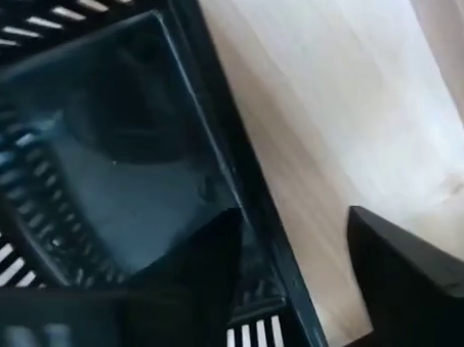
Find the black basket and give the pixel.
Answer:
(86,163)
